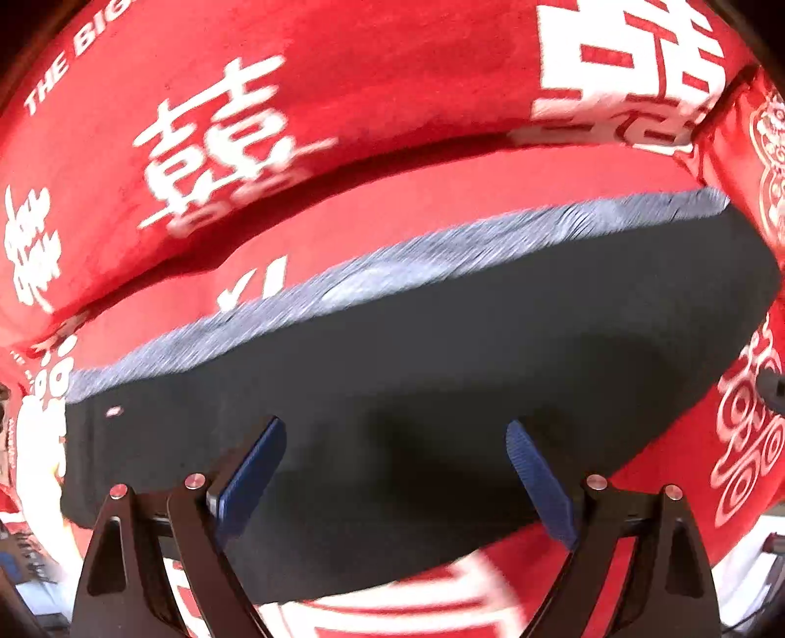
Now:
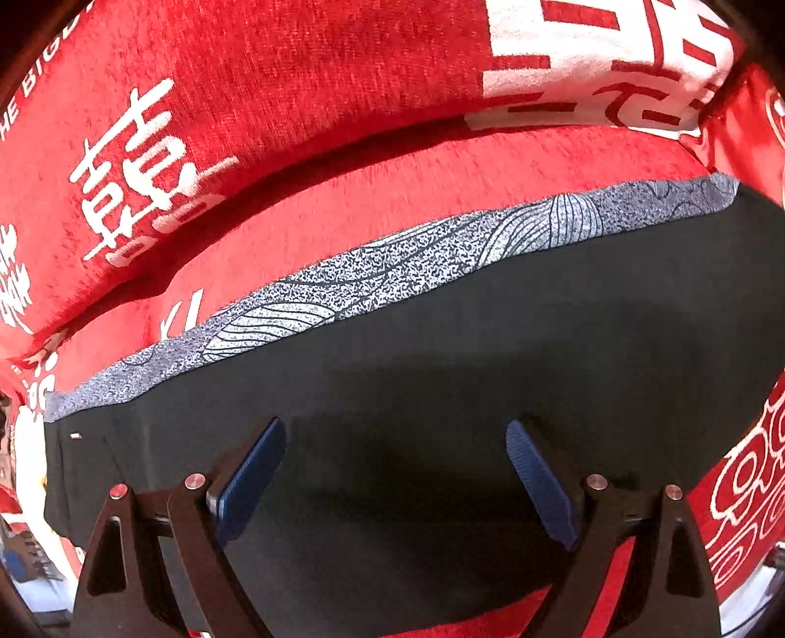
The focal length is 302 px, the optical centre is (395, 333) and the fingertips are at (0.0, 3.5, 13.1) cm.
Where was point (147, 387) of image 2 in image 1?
[222, 351]
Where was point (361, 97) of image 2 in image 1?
[445, 106]
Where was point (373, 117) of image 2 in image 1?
[450, 124]
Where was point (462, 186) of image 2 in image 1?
[506, 191]
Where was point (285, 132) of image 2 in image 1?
[382, 124]
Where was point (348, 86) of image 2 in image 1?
[437, 95]
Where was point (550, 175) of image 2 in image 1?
[573, 185]
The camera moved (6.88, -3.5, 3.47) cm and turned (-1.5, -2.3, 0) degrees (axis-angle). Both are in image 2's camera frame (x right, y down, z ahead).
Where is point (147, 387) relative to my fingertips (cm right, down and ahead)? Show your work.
Same point in image 1: (222, 351)
Lens distortion: too large to triangulate
Depth by eye: about 15.9 cm
Right of the camera: about -17.7 cm
Down from the camera: about 3.9 cm
From the fingertips = (right, down, depth) - fingertips = (-17.7, 3.9, 15.9) - (0.0, 3.5, 13.1) = (-17.7, 0.4, 2.8) cm
Between the fingers? no
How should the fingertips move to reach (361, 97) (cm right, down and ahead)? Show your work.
Same point in image 1: (445, 106)
Lens distortion: too large to triangulate
Depth by eye: about 14.5 cm
Right of the camera: about -2.1 cm
Down from the camera: about -14.7 cm
From the fingertips = (right, down, depth) - fingertips = (-2.1, -14.7, 14.5) - (0.0, 3.5, 13.1) = (-2.1, -18.2, 1.4) cm
Between the fingers? no
